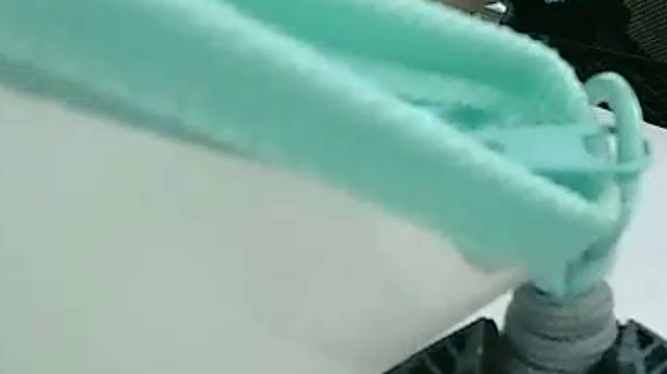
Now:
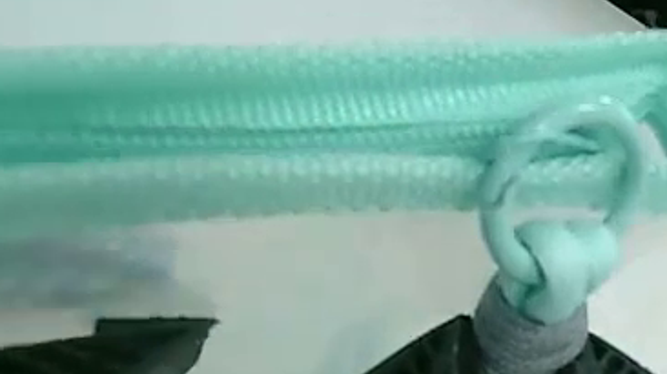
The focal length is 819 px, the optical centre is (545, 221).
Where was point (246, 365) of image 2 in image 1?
out of view
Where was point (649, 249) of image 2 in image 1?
hidden
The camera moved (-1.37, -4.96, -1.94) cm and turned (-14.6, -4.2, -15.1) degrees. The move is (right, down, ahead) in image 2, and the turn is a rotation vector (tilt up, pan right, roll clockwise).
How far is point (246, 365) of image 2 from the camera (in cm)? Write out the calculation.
Same point in image 1: out of view, so can't triangulate
Depth by eye ~ 27.3 cm
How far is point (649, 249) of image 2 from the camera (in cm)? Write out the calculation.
Same point in image 1: hidden, so can't triangulate
Depth by eye ~ 35.0 cm
